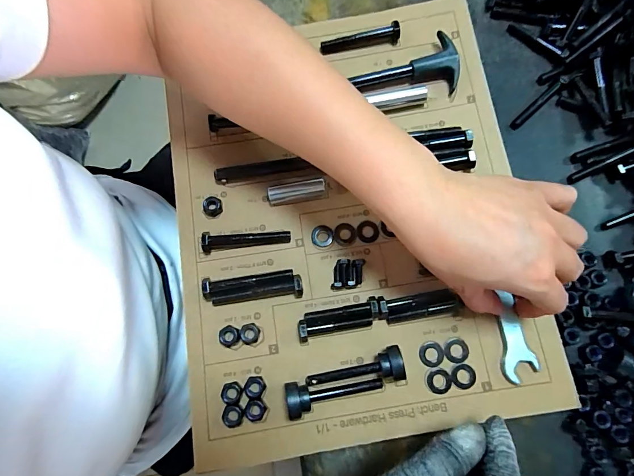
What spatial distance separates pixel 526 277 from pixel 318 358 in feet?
0.545

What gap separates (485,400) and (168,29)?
0.346 m

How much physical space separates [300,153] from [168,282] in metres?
0.209

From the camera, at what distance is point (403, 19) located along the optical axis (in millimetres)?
356

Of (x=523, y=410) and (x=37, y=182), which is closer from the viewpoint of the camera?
(x=37, y=182)

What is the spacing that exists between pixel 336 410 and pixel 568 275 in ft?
0.646

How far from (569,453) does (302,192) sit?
331mm

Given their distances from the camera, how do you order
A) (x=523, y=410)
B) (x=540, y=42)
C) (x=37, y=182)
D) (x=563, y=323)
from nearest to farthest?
(x=37, y=182) < (x=523, y=410) < (x=563, y=323) < (x=540, y=42)

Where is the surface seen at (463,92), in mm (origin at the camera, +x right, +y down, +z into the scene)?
(138, -136, 337)

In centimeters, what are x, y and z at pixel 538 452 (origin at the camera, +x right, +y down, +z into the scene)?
(19.7, 19.0, 31.9)

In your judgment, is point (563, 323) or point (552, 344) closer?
point (552, 344)

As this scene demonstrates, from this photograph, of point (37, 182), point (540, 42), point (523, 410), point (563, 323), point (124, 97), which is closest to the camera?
point (37, 182)

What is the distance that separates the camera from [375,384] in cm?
28.8

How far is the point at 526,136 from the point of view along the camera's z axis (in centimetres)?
37.9

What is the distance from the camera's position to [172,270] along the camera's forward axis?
0.374 meters

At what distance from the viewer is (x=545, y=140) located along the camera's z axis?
0.378 m

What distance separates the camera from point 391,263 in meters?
0.314

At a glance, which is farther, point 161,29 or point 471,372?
point 471,372

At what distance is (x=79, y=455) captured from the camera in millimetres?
203

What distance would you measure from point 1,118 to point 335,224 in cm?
23.1

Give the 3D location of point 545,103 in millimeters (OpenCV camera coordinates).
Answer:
(243, -143, 381)

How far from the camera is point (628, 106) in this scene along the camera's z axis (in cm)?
35.6

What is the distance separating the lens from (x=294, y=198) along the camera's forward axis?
0.325m
